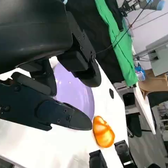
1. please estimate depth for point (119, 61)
roughly 0.904 metres
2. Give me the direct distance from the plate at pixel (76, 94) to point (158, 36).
roughly 2.091 metres
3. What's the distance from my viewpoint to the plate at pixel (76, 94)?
roughly 0.435 metres
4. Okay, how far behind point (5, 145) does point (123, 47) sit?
roughly 0.762 metres
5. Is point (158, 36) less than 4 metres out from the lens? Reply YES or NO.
YES
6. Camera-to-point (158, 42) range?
roughly 1.464 metres
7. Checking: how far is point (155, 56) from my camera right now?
roughly 1.397 metres
